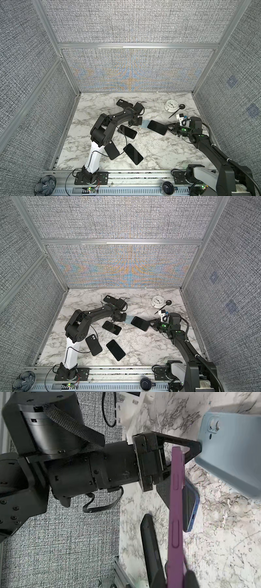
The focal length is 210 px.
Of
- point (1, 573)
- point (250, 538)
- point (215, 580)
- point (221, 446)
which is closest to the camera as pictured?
point (250, 538)

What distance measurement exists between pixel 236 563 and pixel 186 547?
11.8 centimetres

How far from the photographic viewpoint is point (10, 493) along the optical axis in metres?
0.268

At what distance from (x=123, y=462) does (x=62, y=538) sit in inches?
25.88

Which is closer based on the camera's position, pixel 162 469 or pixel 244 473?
pixel 244 473

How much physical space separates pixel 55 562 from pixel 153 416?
634mm

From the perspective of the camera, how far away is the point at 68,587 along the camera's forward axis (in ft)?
2.868

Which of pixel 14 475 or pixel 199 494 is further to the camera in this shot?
pixel 199 494

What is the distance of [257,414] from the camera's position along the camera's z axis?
192 millimetres

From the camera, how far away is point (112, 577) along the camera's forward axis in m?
0.906

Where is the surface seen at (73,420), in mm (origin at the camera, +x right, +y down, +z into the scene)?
(-57, -69, 229)

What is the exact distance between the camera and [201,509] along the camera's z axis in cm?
30.3

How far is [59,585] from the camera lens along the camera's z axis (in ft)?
2.844

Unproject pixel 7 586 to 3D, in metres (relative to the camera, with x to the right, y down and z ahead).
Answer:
(-0.387, 0.291, 0.829)

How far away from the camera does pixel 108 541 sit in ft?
2.944

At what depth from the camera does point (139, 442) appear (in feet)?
0.829

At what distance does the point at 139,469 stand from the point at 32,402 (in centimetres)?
12.7

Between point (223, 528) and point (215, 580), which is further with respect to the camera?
point (215, 580)

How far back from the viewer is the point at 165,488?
16.16 inches

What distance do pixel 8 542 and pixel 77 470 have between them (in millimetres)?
667

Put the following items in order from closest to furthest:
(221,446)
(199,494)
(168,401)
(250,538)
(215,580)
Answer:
(250,538), (221,446), (215,580), (199,494), (168,401)

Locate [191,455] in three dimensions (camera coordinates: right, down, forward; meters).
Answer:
(0.092, -0.048, 0.294)

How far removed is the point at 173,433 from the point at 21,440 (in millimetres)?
255
